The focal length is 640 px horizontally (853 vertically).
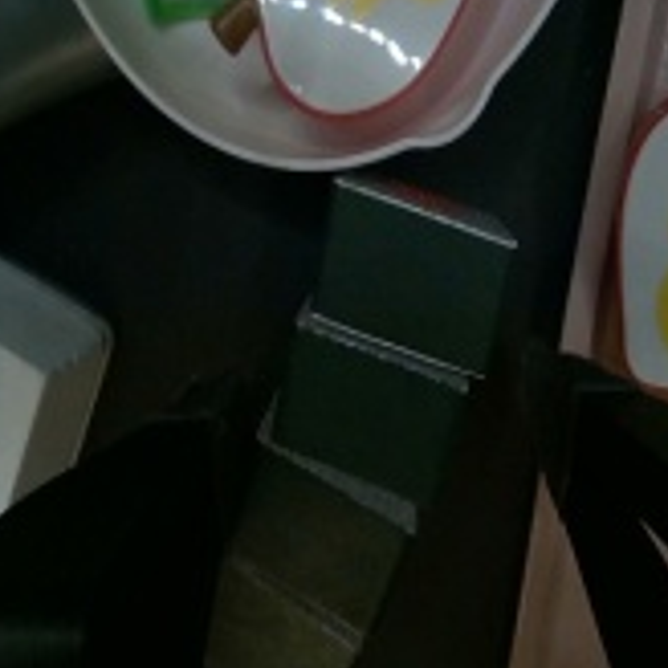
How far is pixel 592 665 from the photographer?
0.516 feet

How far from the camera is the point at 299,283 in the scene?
15.8 centimetres

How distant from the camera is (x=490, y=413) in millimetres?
153

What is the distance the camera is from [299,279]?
15.8cm
